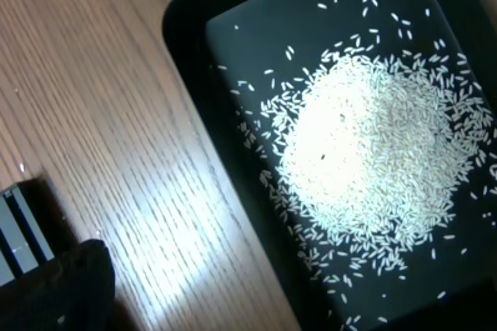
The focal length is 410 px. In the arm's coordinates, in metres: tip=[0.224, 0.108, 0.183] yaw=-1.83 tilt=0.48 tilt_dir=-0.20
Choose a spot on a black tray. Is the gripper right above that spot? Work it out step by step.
Black tray: pixel (231, 30)
Spot straight below the gripper: (308, 170)
Gap right in the image ≈ -0.055 m
Gap up in the image ≈ 0.099 m
Image right, in the arm's axes = (cos(yaw), sin(yaw)) = (cos(-1.83), sin(-1.83)) = (-0.256, -0.967)
Image up, in the arm's axes = (-sin(yaw), cos(yaw)) = (0.967, -0.256)
Move = gap right · image right + gap up · image up = -0.055 · (-0.256, -0.967) + 0.099 · (0.967, -0.256) = (0.110, 0.028) m
New position = tip + move = (0.224, 0.108) + (0.110, 0.028) = (0.334, 0.136) m
Distance to move = √(0.110² + 0.028²) = 0.114 m
Lined up (within 0.02 m)? 0.114 ≥ 0.02, so no
